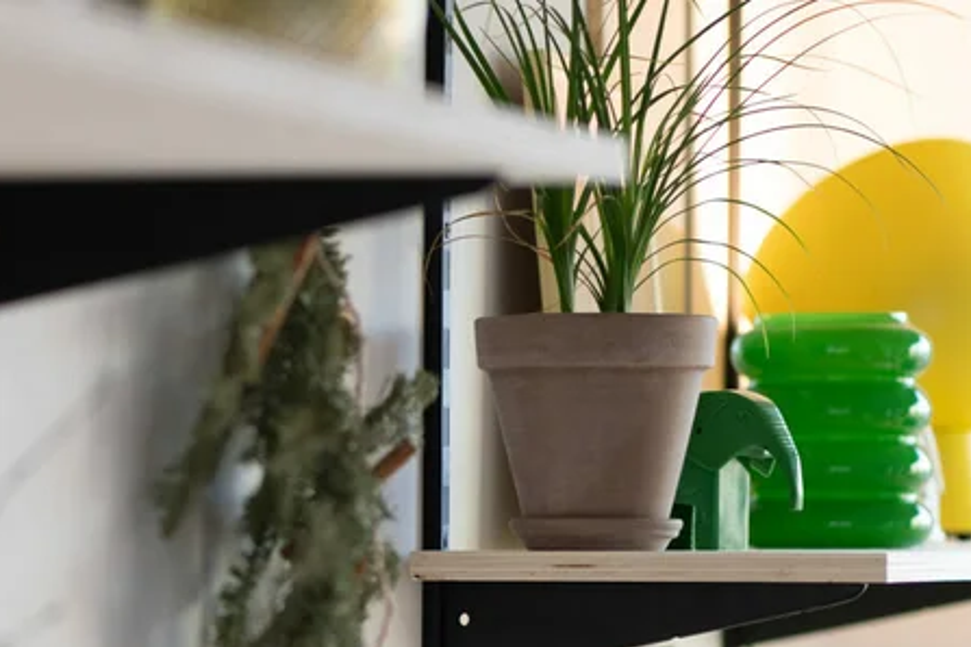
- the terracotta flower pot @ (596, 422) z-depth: 2.00 metres
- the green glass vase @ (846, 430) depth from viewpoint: 2.34 metres
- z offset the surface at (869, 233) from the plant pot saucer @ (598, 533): 0.59 metres
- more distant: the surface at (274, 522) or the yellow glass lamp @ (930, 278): The yellow glass lamp @ (930, 278)
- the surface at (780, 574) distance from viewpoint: 1.95 metres
